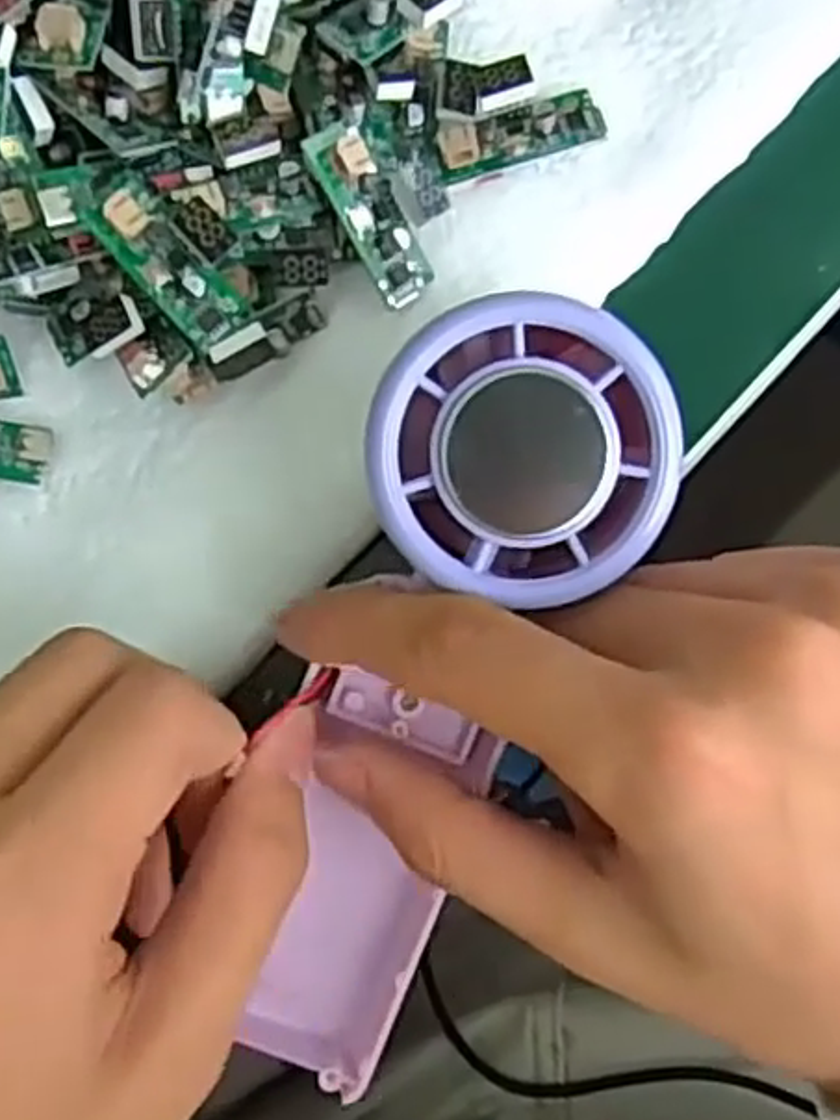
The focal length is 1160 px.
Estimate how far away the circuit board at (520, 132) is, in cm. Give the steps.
Opposite edges: (436, 154), (603, 118)
Actual span ≈ 3.8 cm
Apparent span = sqrt((603 - 436)^2 + (154 - 118)^2) = 171 px
Distance from the camera = focal length * actual span / apparent span = 1160 * 3.8 / 171 = 25.8 cm
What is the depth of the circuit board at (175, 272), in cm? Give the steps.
Opposite edges: (91, 177), (229, 335)
Actual span ≈ 4.3 cm
Apparent span = sqrt((229 - 91)^2 + (335 - 177)^2) = 210 px
Distance from the camera = focal length * actual span / apparent span = 1160 * 4.3 / 210 = 23.8 cm
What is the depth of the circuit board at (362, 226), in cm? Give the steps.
Opposite edges: (323, 129), (416, 300)
Actual span ≈ 4.2 cm
Apparent span = sqrt((416 - 323)^2 + (300 - 129)^2) = 195 px
Distance from the camera = focal length * actual span / apparent span = 1160 * 4.2 / 195 = 25.0 cm
